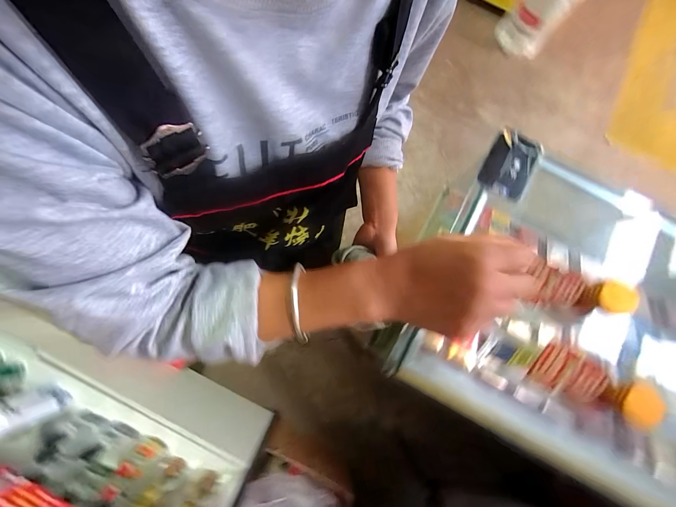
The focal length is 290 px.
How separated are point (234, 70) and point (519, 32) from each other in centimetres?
192.8

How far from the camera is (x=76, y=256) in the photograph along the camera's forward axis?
0.17 m

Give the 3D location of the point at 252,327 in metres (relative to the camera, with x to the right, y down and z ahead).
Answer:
(-0.065, 0.057, 0.218)

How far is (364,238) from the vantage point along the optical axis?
46.9 centimetres

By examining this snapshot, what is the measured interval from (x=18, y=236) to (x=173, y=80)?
0.387 feet

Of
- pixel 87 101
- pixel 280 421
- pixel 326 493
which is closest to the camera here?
pixel 87 101

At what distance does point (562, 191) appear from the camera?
2.452 feet

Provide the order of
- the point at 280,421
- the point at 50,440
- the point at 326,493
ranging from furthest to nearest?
the point at 280,421 > the point at 326,493 > the point at 50,440

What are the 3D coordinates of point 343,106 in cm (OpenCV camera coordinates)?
(0.5, -13.6, 26.4)

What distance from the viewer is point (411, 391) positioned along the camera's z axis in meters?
1.49

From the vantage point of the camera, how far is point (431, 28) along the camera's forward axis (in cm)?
27.4

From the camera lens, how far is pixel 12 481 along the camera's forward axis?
20.14 inches

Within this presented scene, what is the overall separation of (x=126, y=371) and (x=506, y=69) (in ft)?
6.90

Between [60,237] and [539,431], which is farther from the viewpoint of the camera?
[539,431]

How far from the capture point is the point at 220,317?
220mm

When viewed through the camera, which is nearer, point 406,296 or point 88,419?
point 406,296

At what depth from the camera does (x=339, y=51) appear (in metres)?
0.22

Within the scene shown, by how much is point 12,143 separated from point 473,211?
0.61 meters

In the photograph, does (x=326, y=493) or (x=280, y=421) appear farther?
(x=280, y=421)

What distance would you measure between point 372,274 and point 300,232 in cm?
19.4

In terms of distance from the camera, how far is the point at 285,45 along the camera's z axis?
19.6 cm

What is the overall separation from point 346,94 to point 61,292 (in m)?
0.26

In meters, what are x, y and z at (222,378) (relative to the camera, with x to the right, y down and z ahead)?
(-0.510, 0.550, 1.265)
